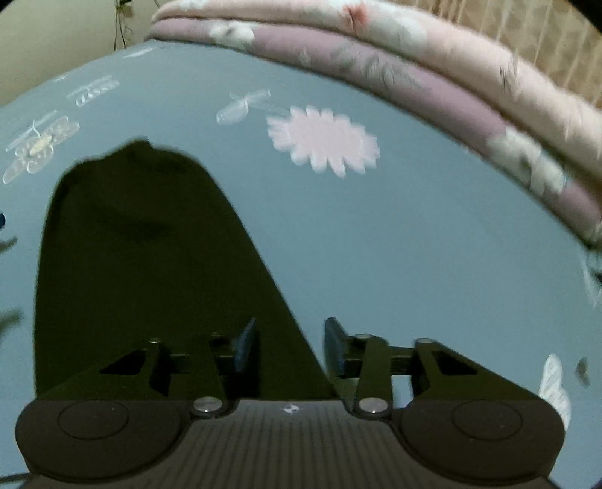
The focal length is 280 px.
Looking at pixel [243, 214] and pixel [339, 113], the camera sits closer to pixel [243, 214].
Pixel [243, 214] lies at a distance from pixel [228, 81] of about 34.3 centimetres.
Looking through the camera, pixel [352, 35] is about 41.3 centimetres away.
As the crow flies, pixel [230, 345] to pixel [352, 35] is 58.6 centimetres.
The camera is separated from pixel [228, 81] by 41.5 centimetres.
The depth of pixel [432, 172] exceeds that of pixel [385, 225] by 6.7 centimetres.
